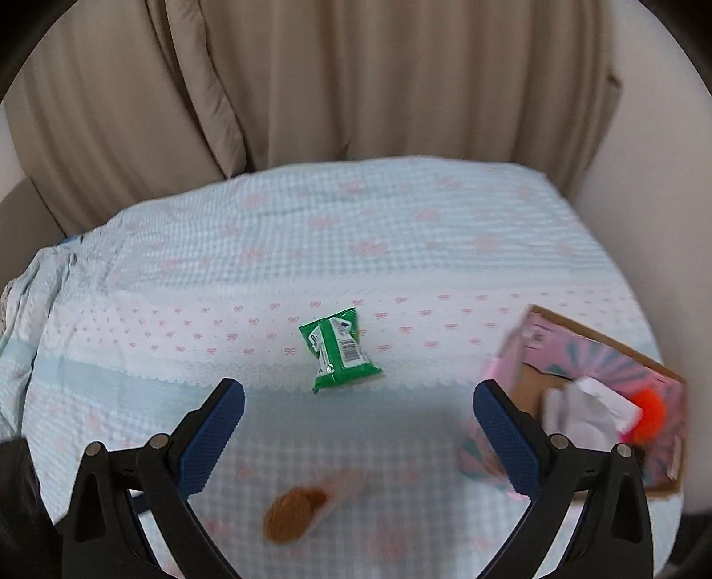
pixel (233, 406) depth estimate - 0.097m.
depth at pixel (269, 408) - 0.303m.
depth to pixel (430, 268) - 0.409m.
